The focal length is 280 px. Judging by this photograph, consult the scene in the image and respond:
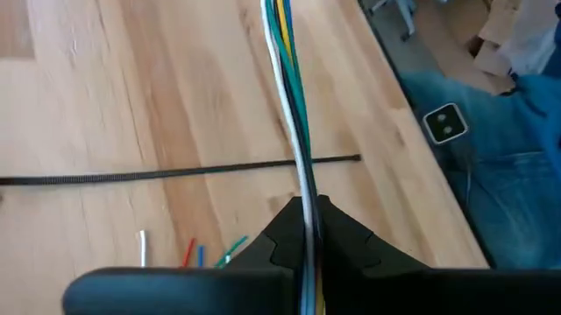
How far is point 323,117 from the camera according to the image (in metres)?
0.290

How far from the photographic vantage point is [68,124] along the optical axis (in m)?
0.173

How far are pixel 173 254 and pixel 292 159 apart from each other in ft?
0.399

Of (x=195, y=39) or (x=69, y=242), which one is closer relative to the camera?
(x=69, y=242)

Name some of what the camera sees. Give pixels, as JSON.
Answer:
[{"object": "cables", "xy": [289, 79]}]

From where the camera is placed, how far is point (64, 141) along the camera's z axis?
0.552ft

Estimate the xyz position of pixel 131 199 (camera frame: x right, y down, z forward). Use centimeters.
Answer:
(-9.4, 2.5, 17.5)

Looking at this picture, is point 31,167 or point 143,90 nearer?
point 31,167

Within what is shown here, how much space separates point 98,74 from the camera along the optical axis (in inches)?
7.60

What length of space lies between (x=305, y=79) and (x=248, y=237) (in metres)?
0.176

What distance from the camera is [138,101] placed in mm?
200

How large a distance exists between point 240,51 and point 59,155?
17.0cm

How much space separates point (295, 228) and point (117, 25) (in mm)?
223

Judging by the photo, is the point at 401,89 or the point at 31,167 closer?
the point at 31,167

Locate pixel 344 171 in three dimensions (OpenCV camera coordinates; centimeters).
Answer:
(6.0, 1.2, 27.6)

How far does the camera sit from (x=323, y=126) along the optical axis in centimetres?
28.5

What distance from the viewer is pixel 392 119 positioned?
1.144 feet

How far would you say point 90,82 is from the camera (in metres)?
0.188
